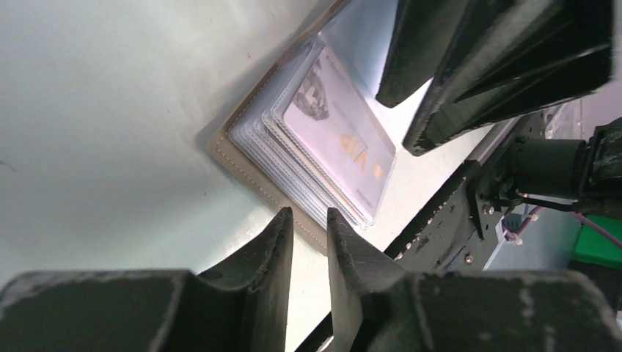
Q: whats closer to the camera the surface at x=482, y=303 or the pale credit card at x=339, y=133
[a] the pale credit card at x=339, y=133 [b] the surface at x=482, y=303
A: b
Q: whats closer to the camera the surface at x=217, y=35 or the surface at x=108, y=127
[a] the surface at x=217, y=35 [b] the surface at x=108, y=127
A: b
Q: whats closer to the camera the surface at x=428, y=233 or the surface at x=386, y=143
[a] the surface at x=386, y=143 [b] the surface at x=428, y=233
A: a
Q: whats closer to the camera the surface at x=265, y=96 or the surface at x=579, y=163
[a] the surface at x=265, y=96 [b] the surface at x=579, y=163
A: a
